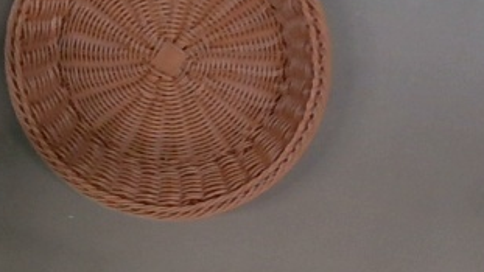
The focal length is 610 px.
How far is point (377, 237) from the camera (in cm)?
61.7
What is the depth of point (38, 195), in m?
0.629
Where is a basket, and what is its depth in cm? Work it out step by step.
Location: (168, 44)
Endpoints: (7, 58), (329, 58)
Apparent size = 329 - 7 = 322 px
Physical size ≈ 28.8 cm
Depth = focal length · physical size / apparent size = 610 · 28.8 / 322 = 54.6 cm
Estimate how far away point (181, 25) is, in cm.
56.4
